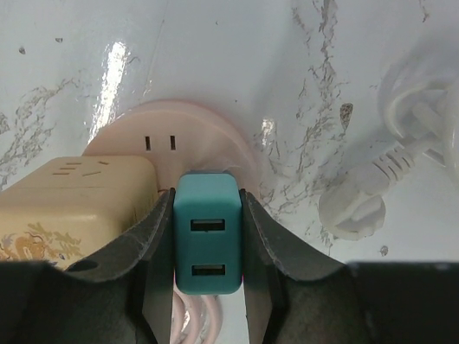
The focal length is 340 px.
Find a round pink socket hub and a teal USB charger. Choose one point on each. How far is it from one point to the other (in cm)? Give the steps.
Round pink socket hub: pixel (183, 136), depth ≈ 17.1 cm
Teal USB charger: pixel (208, 204), depth ≈ 12.4 cm
Gap across the image ≈ 3.0 cm
Depth gap = 17.1 − 12.4 = 4.7 cm
Total distance = √(gap across the image² + depth gap²) = √(3.0² + 4.7²) = 5.6 cm
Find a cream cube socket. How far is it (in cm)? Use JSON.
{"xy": [74, 204], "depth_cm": 12.2}
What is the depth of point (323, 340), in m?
0.043
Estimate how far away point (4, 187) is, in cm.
21.4
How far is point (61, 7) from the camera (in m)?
0.180
